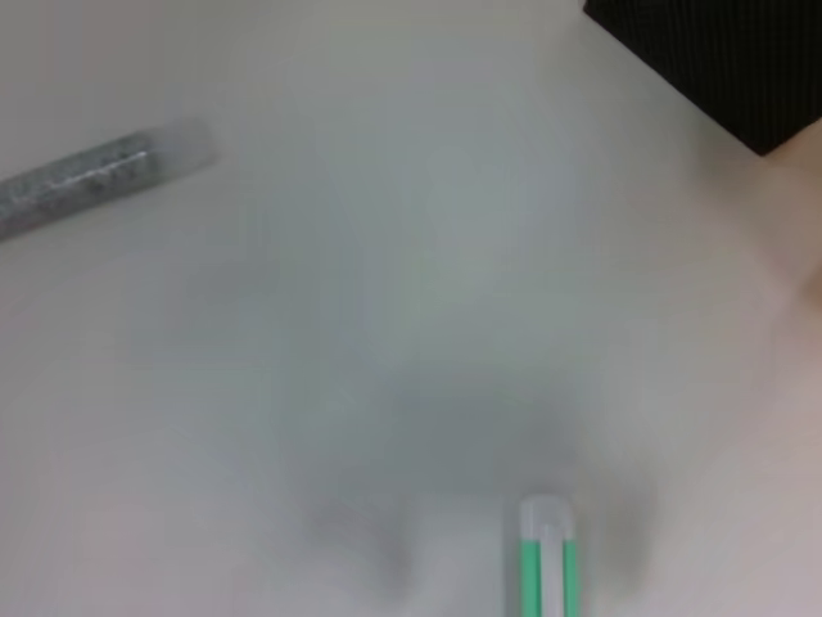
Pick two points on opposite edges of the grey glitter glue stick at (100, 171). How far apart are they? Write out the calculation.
Actual size ≈ 1.6 cm
Endpoints: (92, 148), (111, 201)
Size in the image = √((111 − 92)² + (201 − 148)²) = 56 px
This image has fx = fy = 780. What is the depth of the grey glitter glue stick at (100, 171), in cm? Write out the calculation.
Distance from the camera = focal length × actual size ÷ size in the image = 780 × 1.6 ÷ 56 = 22.3 cm
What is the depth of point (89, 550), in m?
0.219
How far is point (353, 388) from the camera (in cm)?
22.5
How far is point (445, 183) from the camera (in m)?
0.232
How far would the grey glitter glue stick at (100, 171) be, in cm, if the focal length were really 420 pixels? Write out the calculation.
Distance from the camera = focal length × actual size ÷ size in the image = 420 × 1.6 ÷ 56 = 12.0 cm
